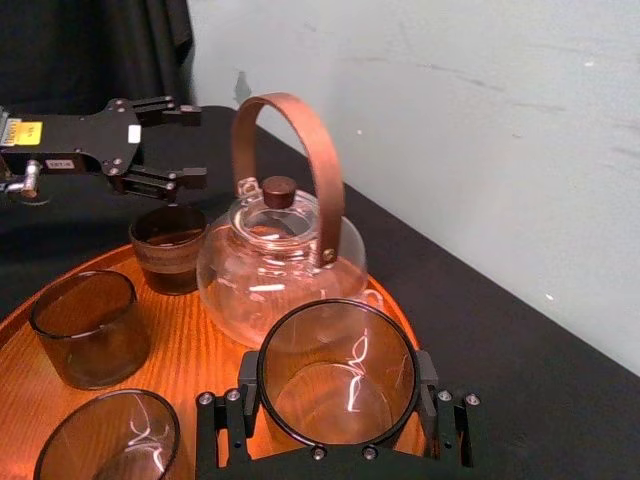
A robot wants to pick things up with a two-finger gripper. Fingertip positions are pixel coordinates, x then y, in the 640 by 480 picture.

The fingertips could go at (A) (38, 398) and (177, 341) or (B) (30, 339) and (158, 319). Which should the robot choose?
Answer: B

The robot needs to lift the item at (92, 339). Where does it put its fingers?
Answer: [[28, 359], [155, 305]]

